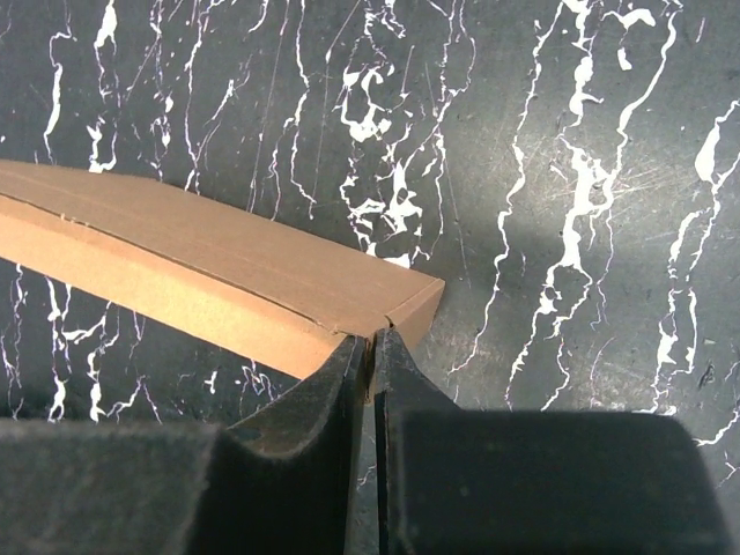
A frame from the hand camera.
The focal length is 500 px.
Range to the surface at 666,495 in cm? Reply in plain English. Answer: From the viewpoint of this photo, the surface at 666,495 is 2.9 centimeters away.
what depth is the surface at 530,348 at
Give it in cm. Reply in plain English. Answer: The camera is separated from the surface at 530,348 by 27.9 centimeters.
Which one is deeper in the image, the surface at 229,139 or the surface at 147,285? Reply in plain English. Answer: Of the surface at 147,285 and the surface at 229,139, the more remote from the camera is the surface at 229,139.
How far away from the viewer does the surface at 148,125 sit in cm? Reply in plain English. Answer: Looking through the camera, the surface at 148,125 is about 33.7 centimeters away.
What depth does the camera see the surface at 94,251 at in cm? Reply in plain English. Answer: Seen from the camera, the surface at 94,251 lies at a depth of 18.8 centimeters.
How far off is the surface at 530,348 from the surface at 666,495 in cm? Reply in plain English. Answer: The Euclidean distance from the surface at 666,495 to the surface at 530,348 measures 26.1 centimeters.
